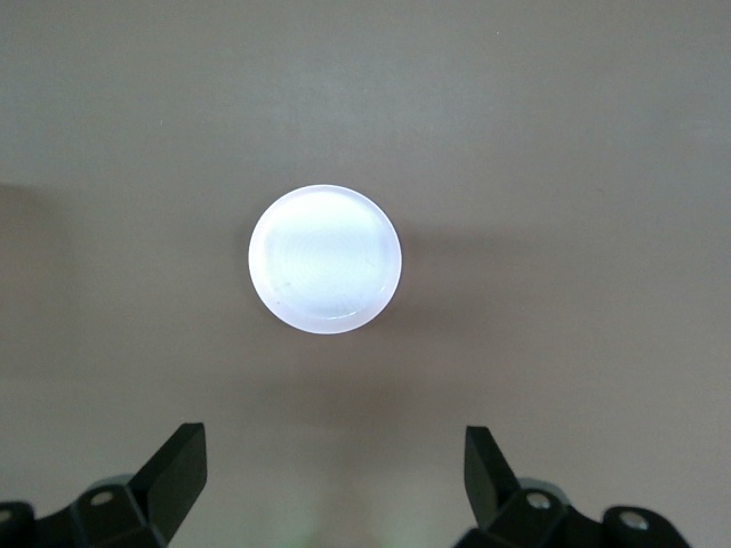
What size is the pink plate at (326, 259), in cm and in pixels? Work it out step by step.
Physical size ≈ 18.8 cm
Opposite edges: (248, 259), (402, 259)
Apparent size = 402 − 248 = 154 px
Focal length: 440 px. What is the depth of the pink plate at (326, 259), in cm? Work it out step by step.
Distance from the camera = focal length × physical size ÷ apparent size = 440 × 18.8 ÷ 154 = 53.7 cm
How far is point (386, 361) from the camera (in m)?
0.585
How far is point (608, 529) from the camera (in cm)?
9.6
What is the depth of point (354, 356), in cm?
58.4
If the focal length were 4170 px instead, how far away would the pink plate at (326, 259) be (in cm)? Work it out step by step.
Distance from the camera = focal length × physical size ÷ apparent size = 4170 × 18.8 ÷ 154 = 509.1 cm
